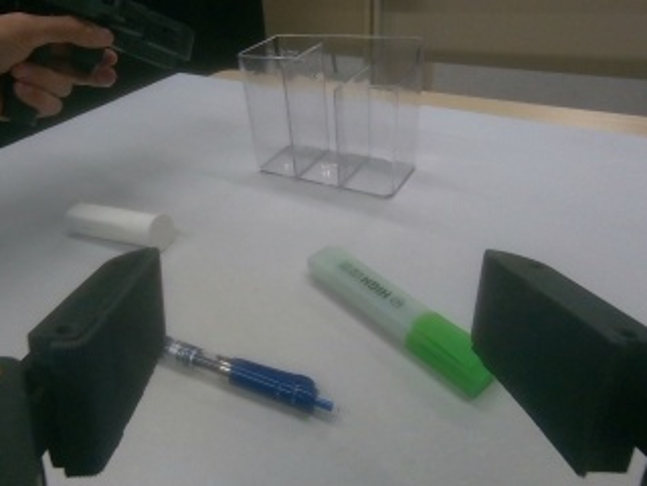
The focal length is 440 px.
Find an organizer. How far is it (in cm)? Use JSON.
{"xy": [336, 112], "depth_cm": 31.4}
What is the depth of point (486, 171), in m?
0.351
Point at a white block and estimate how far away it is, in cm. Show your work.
Location: (120, 225)
Edges: (119, 241), (123, 209)
Apparent span = sqrt((123 - 119)**2 + (241 - 209)**2) = 32 px
Physical span ~ 2.4 cm
Distance from the camera = focal length * physical span / apparent span = 440 * 2.4 / 32 = 33.0 cm
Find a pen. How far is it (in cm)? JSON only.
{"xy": [249, 377], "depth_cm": 20.9}
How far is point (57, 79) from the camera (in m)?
0.345
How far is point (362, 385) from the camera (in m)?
0.209
